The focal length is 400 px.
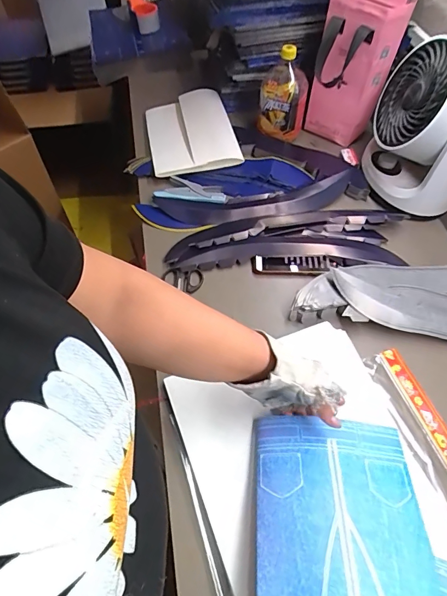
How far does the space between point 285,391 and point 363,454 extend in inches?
5.86

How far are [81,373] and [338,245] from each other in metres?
0.650

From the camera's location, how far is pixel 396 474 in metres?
0.515

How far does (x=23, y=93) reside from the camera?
187.1 centimetres

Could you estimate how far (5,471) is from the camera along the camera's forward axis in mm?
167

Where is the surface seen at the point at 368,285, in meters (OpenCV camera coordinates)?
(0.245, -0.021, 0.677)

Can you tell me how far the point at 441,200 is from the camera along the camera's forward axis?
30.97 inches

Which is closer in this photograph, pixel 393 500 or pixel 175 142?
pixel 393 500

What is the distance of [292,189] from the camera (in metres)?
0.862

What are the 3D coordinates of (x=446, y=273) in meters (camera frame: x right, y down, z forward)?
(0.394, -0.044, 0.713)

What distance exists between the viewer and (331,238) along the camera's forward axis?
0.777 meters

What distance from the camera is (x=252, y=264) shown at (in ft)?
2.481

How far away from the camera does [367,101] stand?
0.856m

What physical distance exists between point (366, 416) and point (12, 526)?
19.96 inches

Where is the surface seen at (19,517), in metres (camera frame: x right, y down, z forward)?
(-0.086, 0.093, 0.168)

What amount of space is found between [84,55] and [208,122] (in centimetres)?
108.6

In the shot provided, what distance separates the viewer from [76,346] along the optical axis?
8.19 inches

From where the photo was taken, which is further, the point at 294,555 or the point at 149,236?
the point at 149,236

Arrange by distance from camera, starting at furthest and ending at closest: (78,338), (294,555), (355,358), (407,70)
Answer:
(407,70) → (355,358) → (294,555) → (78,338)

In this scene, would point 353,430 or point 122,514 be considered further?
point 353,430

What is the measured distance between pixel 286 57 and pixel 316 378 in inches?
27.74

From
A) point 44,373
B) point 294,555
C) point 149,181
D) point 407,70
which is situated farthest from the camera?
point 149,181

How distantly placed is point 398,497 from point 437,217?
0.575 m
